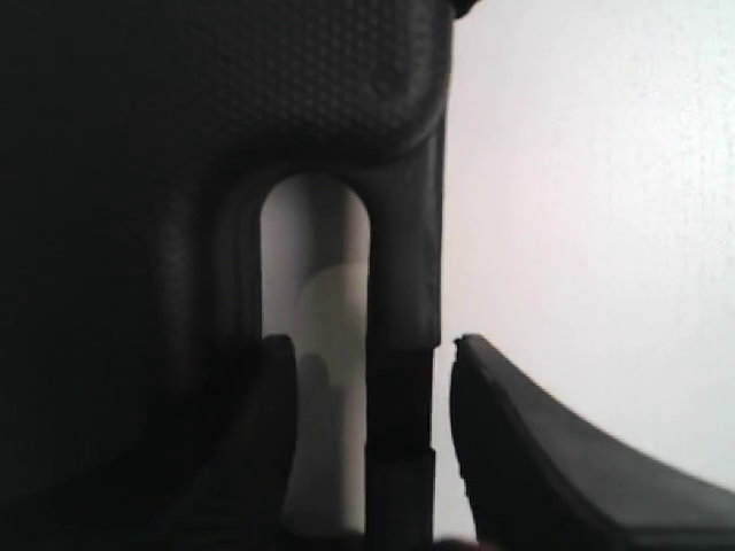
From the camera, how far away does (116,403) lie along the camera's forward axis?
0.313 feet

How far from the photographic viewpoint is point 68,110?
0.288ft

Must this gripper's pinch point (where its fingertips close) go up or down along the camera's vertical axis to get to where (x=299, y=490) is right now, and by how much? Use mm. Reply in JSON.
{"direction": "down", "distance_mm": 36}

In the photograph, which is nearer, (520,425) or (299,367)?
(520,425)

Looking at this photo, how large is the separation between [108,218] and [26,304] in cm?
2.0

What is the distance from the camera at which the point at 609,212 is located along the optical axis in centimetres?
14.9

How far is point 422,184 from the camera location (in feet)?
0.319

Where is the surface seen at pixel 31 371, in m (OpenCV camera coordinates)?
(-0.055, 0.020, 0.095)

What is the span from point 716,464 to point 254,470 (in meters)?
0.140

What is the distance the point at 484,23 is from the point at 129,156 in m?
0.094

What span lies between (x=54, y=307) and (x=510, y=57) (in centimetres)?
11.5

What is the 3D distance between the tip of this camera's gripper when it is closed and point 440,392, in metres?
0.041

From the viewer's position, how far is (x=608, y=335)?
0.509ft

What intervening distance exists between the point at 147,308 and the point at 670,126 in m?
0.131

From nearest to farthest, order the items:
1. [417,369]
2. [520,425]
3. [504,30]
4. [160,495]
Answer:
[160,495] → [520,425] → [417,369] → [504,30]

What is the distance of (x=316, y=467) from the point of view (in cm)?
15.9

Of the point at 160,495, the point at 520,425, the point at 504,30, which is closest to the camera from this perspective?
the point at 160,495

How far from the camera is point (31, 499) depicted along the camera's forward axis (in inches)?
2.37

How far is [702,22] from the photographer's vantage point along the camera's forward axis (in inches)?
5.54

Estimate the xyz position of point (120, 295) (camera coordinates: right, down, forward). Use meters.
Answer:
(-0.040, 0.007, 0.092)

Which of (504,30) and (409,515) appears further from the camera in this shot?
(504,30)

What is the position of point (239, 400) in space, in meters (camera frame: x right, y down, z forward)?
(-0.020, 0.024, 0.089)

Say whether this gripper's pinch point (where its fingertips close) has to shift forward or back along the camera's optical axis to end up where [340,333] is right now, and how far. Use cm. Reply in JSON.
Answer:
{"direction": "forward", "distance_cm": 3.2}

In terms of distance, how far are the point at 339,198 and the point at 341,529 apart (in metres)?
0.094

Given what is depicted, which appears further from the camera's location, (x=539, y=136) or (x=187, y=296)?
(x=539, y=136)

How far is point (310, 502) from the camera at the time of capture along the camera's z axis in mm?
160

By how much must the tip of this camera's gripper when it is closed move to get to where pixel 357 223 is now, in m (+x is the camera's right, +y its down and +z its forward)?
(-0.004, -0.039, 0.026)
